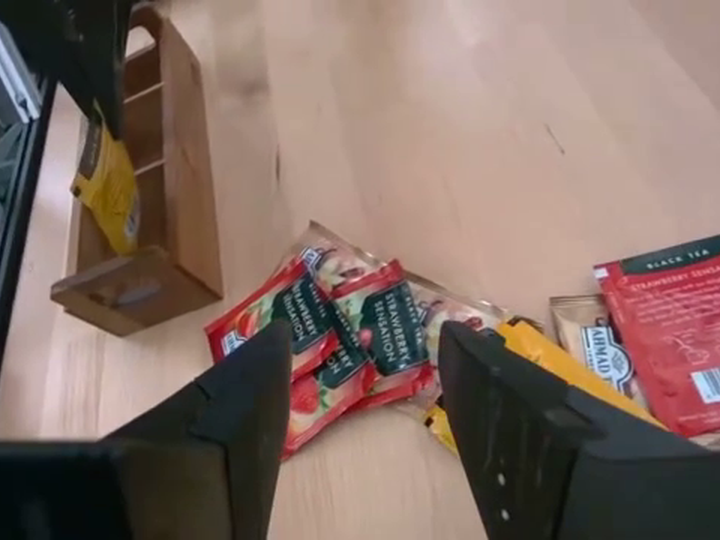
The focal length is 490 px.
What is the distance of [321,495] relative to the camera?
0.231 metres

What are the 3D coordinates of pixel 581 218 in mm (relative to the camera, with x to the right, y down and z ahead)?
(112, -26, 255)

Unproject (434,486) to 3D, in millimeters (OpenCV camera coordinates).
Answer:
(32, 96, 219)

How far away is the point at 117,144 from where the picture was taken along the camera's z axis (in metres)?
0.250

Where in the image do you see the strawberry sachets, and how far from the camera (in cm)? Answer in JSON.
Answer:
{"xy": [333, 333], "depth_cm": 24.6}

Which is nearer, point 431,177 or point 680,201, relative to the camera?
point 680,201

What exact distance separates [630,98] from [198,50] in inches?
13.61

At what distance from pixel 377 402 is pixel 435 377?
30 mm

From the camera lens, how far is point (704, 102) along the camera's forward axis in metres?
0.264

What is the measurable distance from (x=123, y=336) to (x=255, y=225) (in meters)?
0.113

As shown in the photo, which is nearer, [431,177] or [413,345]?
[413,345]

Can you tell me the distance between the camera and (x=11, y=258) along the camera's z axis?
37.5 centimetres

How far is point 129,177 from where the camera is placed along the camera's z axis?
0.263 m

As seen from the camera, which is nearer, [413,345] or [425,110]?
[413,345]

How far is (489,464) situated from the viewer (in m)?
0.084

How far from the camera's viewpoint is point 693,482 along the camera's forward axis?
4.5 centimetres

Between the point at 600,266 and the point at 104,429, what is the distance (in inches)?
11.20

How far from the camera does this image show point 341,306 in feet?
0.849
